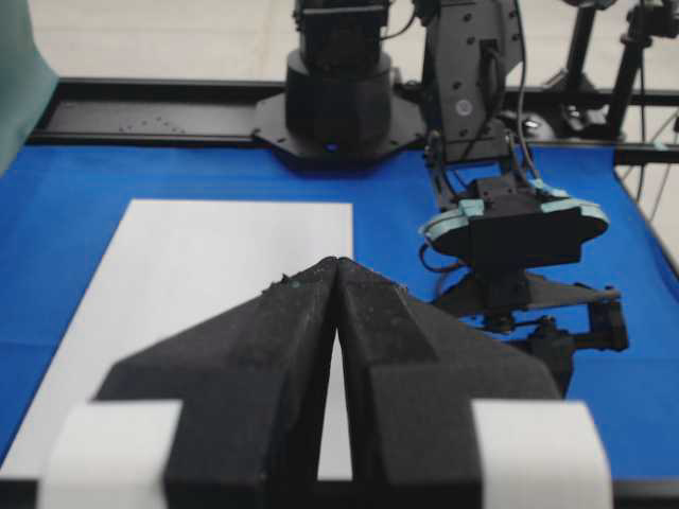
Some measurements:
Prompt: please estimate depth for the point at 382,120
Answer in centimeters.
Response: 76

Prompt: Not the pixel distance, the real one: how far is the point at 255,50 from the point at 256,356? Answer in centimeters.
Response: 269

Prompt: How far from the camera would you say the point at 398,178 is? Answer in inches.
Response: 29

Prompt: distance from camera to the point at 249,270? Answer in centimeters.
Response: 58

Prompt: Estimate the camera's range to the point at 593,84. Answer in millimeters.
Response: 880

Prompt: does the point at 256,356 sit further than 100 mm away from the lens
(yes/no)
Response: No.

